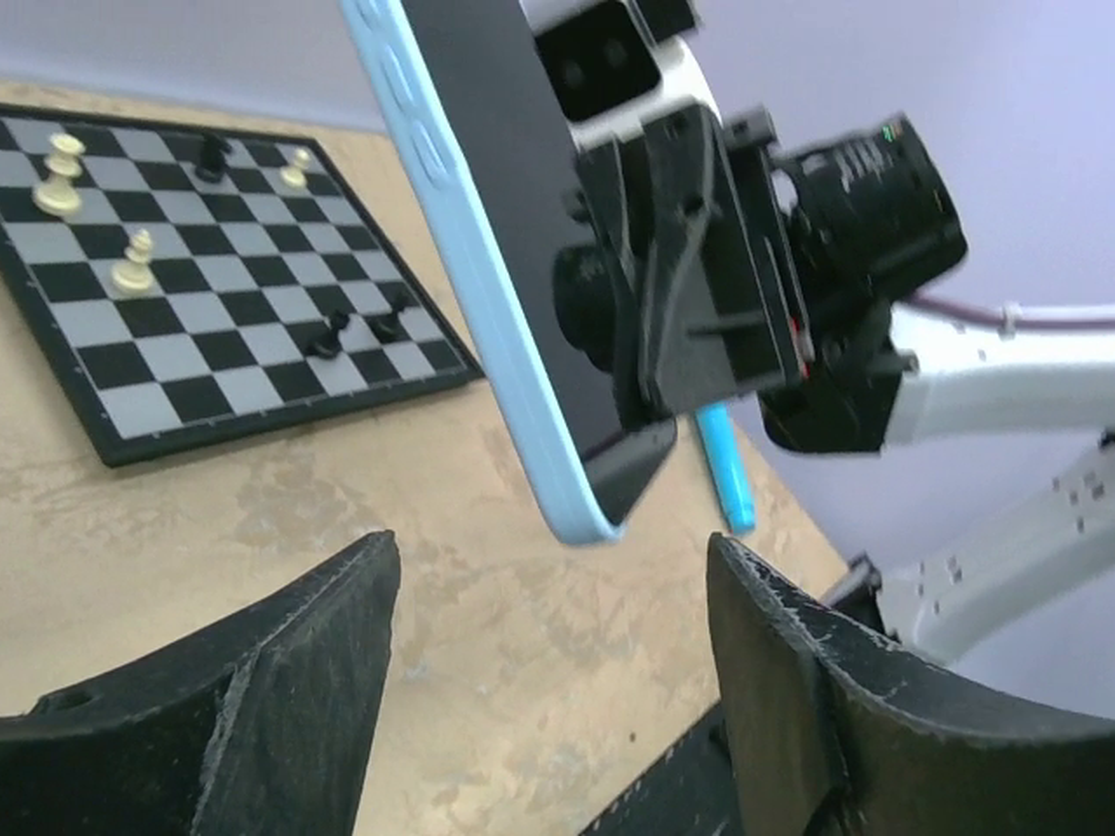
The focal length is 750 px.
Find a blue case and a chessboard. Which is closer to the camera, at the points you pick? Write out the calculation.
Blue case: pixel (392, 60), depth ≈ 13.4 cm
Chessboard: pixel (284, 331), depth ≈ 56.2 cm
Compare the depths: 13.4 < 56.2
Closer: blue case
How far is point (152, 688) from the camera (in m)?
0.075
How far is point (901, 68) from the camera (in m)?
0.771
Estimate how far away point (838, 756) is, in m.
0.073
